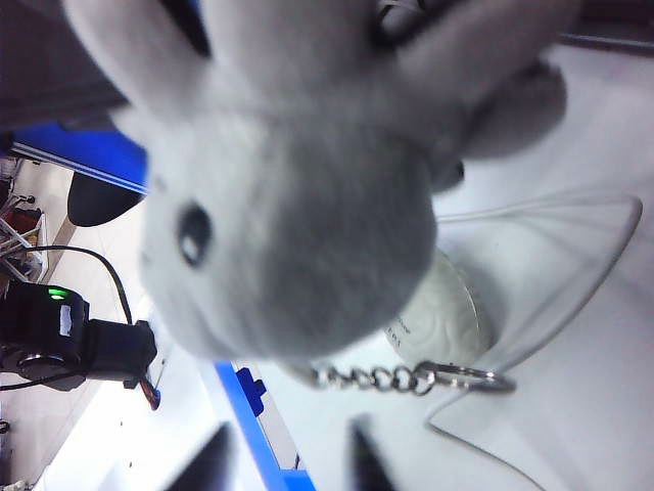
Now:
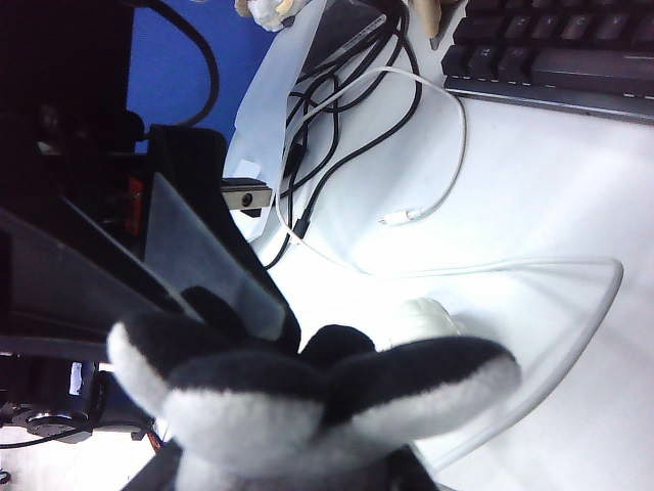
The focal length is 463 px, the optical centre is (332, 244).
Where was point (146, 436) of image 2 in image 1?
[139, 384]
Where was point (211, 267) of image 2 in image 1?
hidden
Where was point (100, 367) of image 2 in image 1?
[90, 315]
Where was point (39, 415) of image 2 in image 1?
[30, 357]
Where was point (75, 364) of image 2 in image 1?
[64, 307]
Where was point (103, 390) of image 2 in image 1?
[94, 340]
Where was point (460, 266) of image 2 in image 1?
[463, 212]
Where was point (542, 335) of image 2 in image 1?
[546, 282]
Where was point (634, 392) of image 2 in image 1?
[641, 340]
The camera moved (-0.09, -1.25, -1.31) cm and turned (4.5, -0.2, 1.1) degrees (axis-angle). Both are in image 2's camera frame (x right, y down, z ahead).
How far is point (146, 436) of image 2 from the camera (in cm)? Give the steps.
Same point in image 1: (139, 384)
Lens distortion: small
Corrected for the turn = (139, 384) rotated by (-4.5, 0.2, -1.1) degrees = (139, 428)
Parallax in y = 428 - 436 = -8 px, too small to triangulate
Estimated depth ~ 50.3 cm
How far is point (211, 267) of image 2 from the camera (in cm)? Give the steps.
Same point in image 1: hidden, so can't triangulate
Estimated depth ~ 12.8 cm
